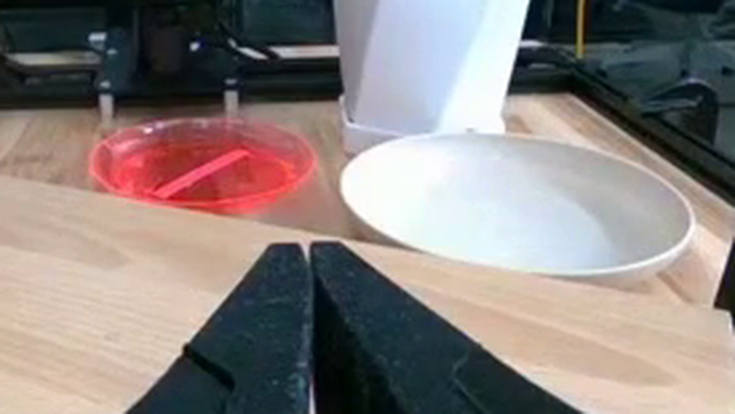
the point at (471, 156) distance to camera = 63.5 cm
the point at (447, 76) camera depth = 61.8 cm
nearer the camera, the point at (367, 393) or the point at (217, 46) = the point at (367, 393)
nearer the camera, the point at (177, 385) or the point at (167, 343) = the point at (177, 385)
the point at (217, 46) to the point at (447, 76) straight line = 24.8 cm
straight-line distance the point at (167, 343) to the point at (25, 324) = 6.1 cm
